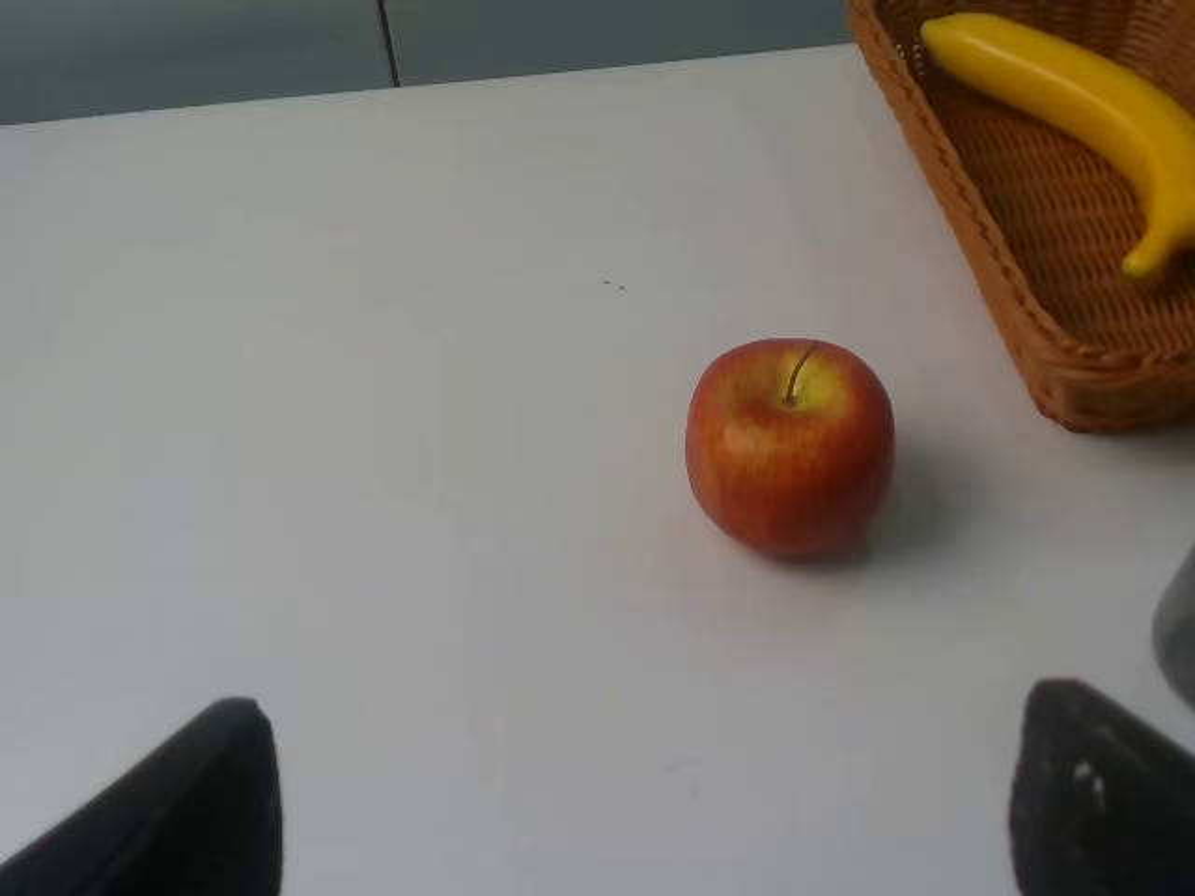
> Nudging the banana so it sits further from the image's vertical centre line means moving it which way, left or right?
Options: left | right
right
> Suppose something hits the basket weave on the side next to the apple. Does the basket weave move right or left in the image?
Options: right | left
right
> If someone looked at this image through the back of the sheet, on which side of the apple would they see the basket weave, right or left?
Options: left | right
left
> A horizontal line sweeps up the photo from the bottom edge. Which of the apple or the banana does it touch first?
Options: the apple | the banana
the apple
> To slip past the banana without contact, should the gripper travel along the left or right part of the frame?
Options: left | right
left
